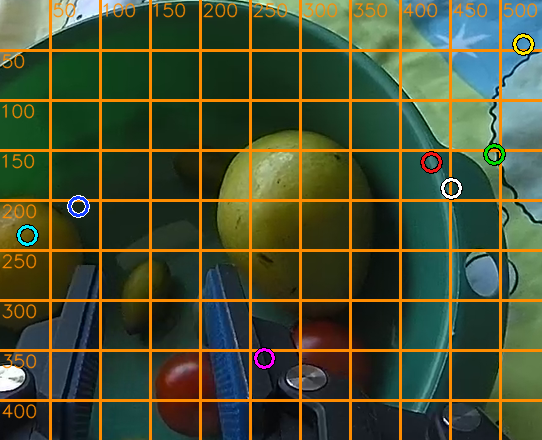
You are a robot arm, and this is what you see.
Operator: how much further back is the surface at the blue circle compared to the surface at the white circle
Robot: 10.4 centimeters
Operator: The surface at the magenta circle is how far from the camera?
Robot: 9.6 centimeters
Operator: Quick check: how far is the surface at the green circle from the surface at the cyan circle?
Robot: 19.8 centimeters
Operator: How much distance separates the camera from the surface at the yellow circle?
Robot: 23.6 centimeters
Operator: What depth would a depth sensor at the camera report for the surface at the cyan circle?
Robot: 18.5 centimeters
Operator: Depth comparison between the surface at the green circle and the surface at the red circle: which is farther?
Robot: the surface at the green circle
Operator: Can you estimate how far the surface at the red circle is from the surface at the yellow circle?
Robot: 15.6 centimeters
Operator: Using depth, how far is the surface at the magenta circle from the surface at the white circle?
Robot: 6.6 centimeters
